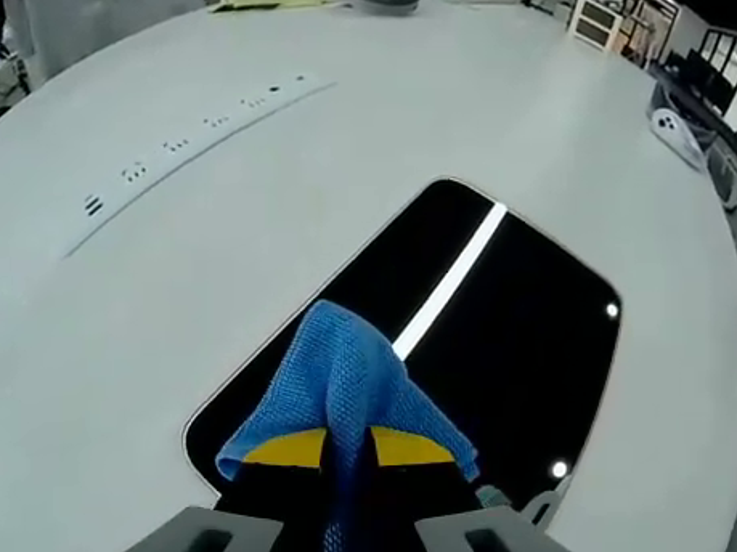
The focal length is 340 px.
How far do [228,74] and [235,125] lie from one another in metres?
0.13

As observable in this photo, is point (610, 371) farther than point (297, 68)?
No

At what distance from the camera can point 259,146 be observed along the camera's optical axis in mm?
235

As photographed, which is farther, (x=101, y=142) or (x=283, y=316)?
(x=101, y=142)

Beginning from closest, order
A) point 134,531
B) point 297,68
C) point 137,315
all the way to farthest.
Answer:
point 134,531, point 137,315, point 297,68

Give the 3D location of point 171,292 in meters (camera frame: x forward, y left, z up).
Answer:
(0.163, 0.107, -0.009)

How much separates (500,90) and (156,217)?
0.39 m

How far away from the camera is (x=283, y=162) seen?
22.6cm

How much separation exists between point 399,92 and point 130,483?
1.217ft

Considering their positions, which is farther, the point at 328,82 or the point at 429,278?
the point at 328,82

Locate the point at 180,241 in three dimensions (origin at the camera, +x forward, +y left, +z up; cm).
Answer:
(18.2, 11.3, 2.1)

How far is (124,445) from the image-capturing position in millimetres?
116

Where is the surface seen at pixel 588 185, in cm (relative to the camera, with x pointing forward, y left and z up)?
(26.2, -20.8, 8.4)

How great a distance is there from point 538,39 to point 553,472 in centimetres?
90.3

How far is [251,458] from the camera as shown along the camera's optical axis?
0.276 ft

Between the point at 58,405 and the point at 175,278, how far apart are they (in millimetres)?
106

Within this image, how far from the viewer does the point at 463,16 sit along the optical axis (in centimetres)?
59.8

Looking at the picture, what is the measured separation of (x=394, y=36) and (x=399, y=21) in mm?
113

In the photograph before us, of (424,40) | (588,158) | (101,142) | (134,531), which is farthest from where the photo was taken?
(424,40)

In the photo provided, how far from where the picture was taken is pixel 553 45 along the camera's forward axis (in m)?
0.61

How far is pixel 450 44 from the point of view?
1.421 ft

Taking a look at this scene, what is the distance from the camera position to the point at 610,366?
163mm

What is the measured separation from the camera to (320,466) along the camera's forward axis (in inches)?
3.32
